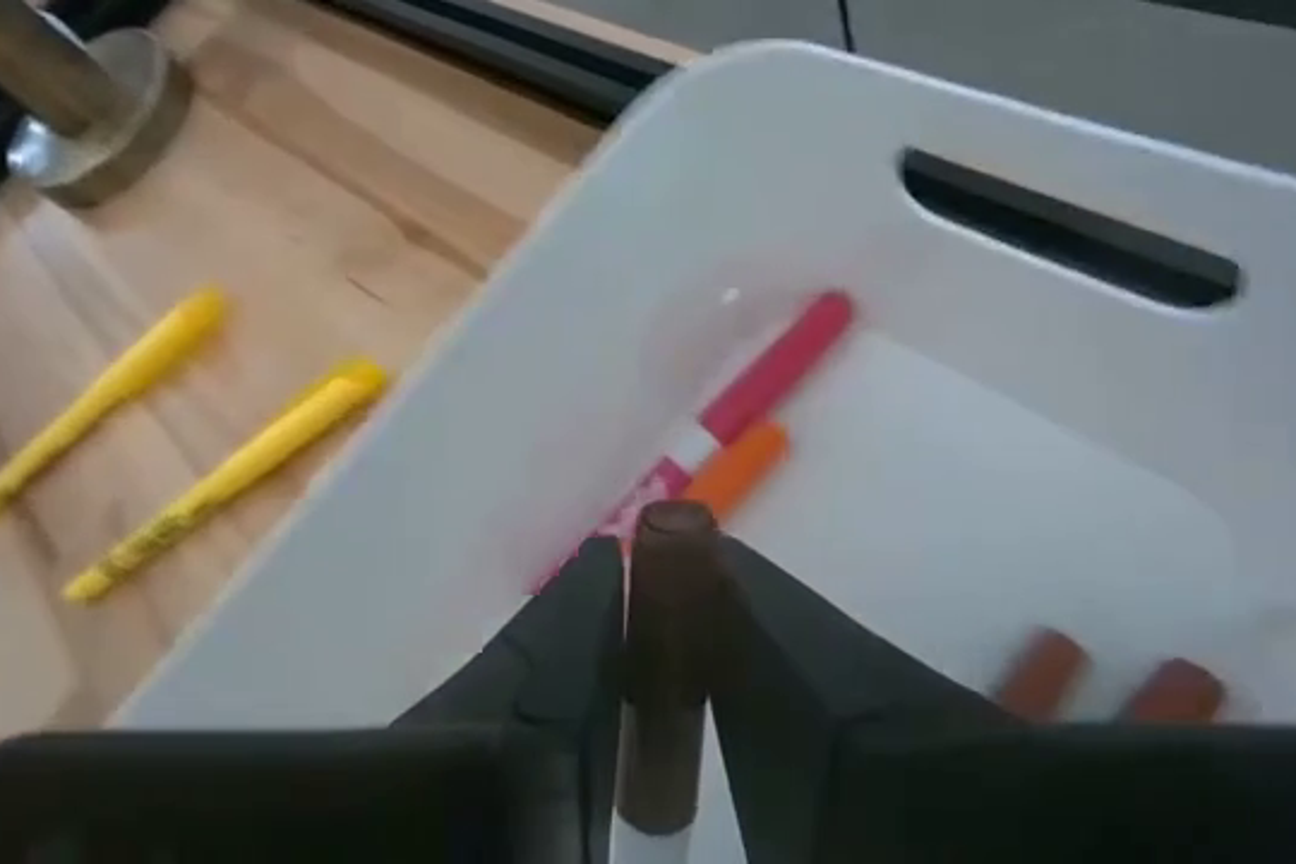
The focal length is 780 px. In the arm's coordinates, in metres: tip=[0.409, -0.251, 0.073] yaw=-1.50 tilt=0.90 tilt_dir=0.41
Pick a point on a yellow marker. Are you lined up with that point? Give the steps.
Yellow marker: at (190, 322)
Spot straight below the gripper: (667, 570)
Offset right in the picture ≈ -0.199 m
Offset up in the picture ≈ 0.136 m
Picture right, in the arm's axes = (cos(yaw), sin(yaw)) = (cos(-1.50), sin(-1.50)) = (0.071, -0.997)
Picture up, in the arm's axes = (-sin(yaw), cos(yaw)) = (0.997, 0.071)
Move = offset right × picture right + offset up × picture up = -0.199 × (0.071, -0.997) + 0.136 × (0.997, 0.071) = (0.121, 0.208) m
New position = tip + move = (0.409, -0.251) + (0.121, 0.208) = (0.530, -0.043) m
Distance to move = √(0.121² + 0.208²) = 0.241 m
Lined up (within 0.02 m)? 0.241 ≥ 0.02, so no
